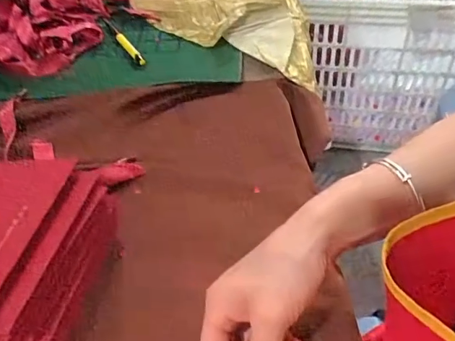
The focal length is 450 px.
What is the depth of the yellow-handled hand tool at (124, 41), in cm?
59.6
